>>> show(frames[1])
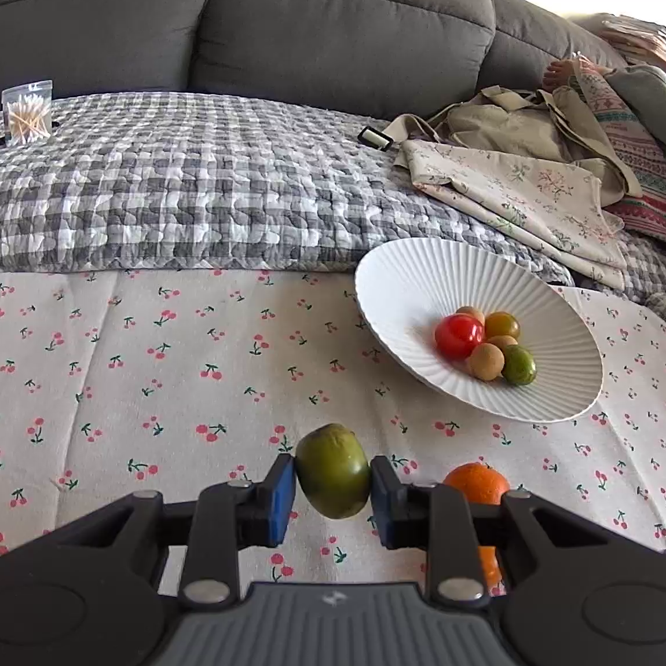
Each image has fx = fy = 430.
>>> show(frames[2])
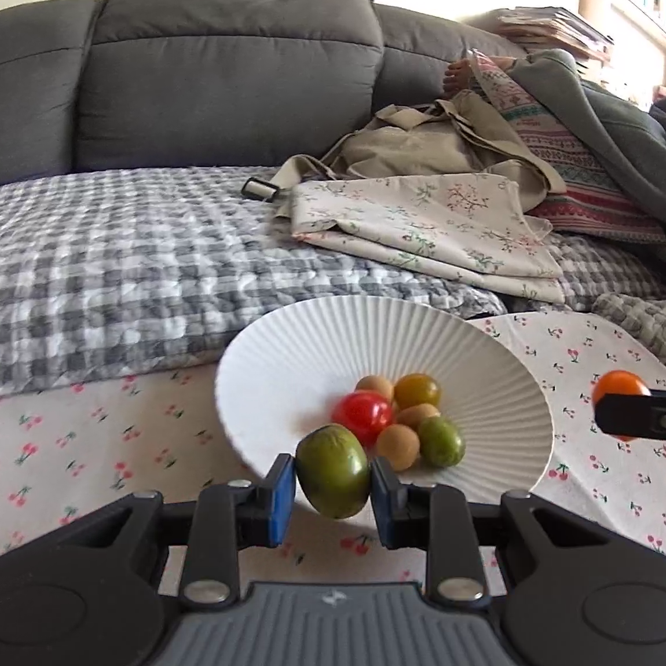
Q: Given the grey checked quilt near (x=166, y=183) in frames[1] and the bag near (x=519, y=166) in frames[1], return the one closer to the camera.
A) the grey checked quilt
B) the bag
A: A
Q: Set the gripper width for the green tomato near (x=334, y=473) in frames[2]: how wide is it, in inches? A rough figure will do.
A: 1 inch
